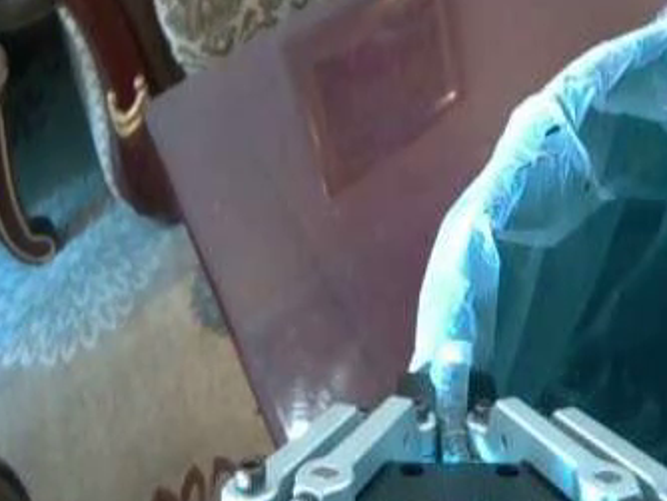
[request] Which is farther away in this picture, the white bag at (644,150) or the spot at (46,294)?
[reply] spot at (46,294)
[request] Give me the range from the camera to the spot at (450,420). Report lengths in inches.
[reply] 7.0
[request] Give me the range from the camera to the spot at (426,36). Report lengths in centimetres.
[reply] 91.1
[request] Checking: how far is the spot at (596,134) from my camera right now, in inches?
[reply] 8.5
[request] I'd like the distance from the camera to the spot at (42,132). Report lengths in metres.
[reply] 1.872
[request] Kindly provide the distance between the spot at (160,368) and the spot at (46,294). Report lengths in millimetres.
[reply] 372
